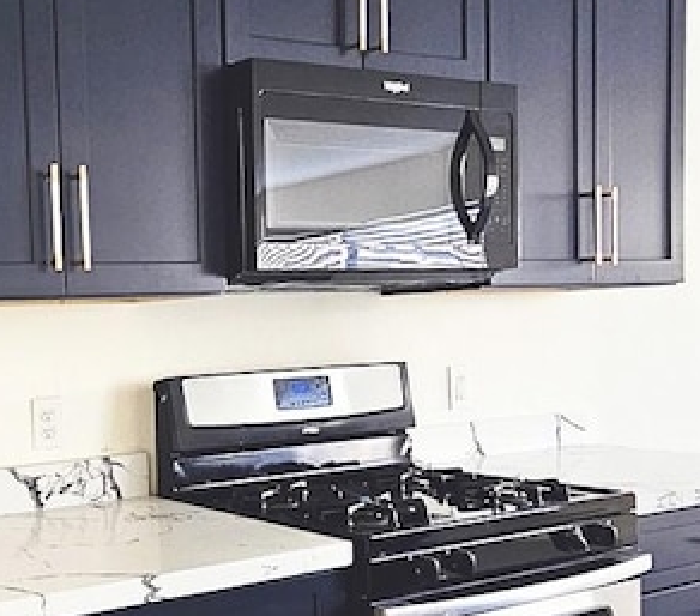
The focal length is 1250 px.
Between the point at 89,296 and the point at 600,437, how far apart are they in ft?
6.47

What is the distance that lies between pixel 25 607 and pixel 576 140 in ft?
6.25

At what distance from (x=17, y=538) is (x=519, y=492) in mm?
1074

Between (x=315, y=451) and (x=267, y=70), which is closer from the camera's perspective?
(x=267, y=70)

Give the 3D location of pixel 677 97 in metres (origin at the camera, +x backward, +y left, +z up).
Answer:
(-3.43, -0.86, 0.55)

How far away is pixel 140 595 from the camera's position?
6.46 ft

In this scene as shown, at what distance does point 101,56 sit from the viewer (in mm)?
2390

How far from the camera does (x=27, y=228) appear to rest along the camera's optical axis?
90.1 inches

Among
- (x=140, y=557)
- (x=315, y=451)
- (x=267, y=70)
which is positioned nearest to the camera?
(x=140, y=557)

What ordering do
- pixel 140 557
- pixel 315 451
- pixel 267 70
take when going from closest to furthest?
pixel 140 557 → pixel 267 70 → pixel 315 451

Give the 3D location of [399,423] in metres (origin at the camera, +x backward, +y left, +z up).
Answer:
(-3.21, -0.12, -0.30)

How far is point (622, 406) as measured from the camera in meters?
3.90

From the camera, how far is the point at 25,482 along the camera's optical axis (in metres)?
2.62

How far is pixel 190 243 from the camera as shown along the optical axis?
8.18 feet

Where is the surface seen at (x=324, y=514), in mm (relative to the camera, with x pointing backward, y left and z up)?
(-2498, 51, -417)

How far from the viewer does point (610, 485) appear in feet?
9.76

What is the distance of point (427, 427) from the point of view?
3.33 meters

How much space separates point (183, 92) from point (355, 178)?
0.41m

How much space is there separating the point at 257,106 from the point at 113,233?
1.28 feet

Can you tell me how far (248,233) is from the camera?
250 centimetres

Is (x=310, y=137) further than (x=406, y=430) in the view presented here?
No

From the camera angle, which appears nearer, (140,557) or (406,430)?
(140,557)

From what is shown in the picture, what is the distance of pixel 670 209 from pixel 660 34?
1.48ft
